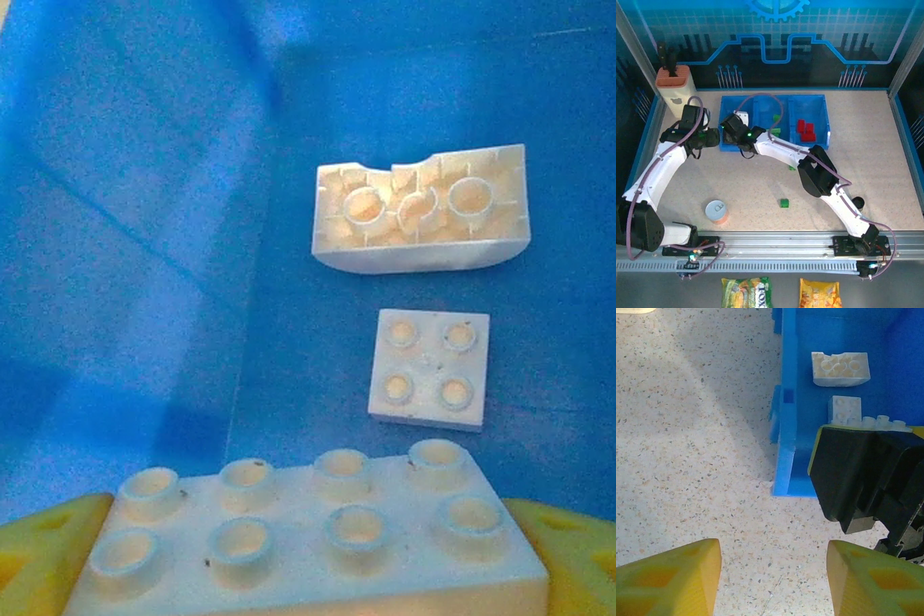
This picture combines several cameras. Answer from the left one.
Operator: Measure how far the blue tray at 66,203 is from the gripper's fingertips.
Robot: Roughly 8.2 cm.
